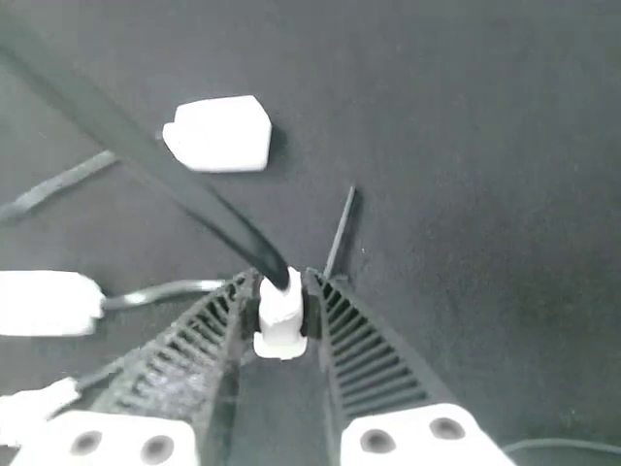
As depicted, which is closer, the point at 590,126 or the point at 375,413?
the point at 375,413

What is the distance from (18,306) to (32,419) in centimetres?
5.8

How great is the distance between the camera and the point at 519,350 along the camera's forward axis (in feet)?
0.616

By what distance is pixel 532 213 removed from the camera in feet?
0.667

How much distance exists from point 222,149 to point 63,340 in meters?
0.132

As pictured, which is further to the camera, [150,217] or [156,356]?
[150,217]

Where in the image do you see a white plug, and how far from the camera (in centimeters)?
(279, 325), 11.7 centimeters

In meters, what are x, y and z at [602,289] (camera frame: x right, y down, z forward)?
(0.121, 0.024, 0.189)

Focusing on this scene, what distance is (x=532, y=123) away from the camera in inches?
8.50

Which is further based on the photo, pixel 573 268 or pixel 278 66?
pixel 278 66

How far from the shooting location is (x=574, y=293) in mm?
190

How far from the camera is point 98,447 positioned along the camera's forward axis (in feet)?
0.240

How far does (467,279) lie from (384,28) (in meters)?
0.148

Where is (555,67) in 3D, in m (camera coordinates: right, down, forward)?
(0.118, -0.084, 0.222)

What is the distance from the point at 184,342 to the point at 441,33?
21.8cm

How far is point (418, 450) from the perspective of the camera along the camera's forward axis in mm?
74

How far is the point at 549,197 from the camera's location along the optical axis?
20.4cm

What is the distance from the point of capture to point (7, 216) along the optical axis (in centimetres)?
26.4
